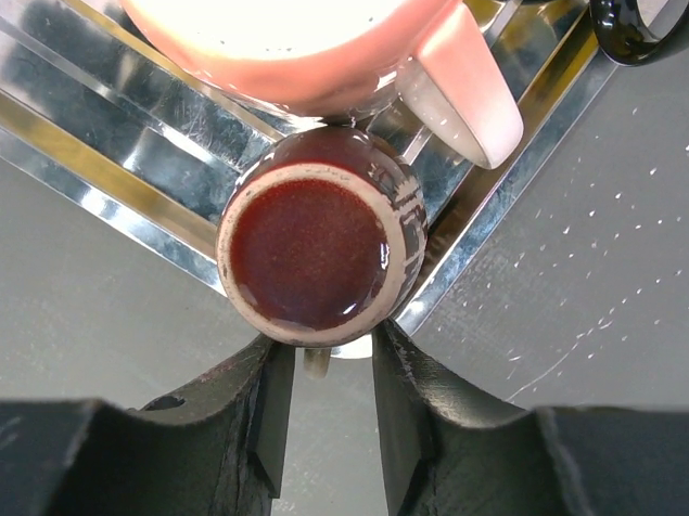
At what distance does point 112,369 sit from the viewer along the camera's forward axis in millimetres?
202

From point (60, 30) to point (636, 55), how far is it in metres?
0.207

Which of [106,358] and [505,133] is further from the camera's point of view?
[106,358]

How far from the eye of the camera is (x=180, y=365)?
0.200 meters

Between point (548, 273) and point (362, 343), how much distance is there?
0.277ft

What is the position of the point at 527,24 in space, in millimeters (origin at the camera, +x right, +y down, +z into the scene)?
(68, -87, 157)

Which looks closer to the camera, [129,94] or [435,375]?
[435,375]

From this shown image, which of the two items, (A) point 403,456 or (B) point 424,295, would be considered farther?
(B) point 424,295

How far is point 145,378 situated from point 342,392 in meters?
0.095

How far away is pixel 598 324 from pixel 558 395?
0.123ft

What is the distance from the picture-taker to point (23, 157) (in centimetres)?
17.0

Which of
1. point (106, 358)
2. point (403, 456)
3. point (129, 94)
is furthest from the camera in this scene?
point (106, 358)

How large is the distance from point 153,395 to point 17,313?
0.241 ft

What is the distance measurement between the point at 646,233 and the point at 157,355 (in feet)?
0.726

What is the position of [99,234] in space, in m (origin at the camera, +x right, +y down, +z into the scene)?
(-0.108, -0.010, 0.186)

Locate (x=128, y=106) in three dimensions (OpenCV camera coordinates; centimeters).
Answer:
(-8.8, -6.1, 17.2)

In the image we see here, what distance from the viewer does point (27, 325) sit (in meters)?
0.199

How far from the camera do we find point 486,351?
0.190 metres

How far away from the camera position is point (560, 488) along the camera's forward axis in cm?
3.1

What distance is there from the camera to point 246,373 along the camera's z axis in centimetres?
8.9

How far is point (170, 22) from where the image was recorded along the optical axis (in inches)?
3.14

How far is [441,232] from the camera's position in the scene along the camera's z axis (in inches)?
6.82

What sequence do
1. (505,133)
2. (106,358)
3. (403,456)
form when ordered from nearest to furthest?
1. (403,456)
2. (505,133)
3. (106,358)
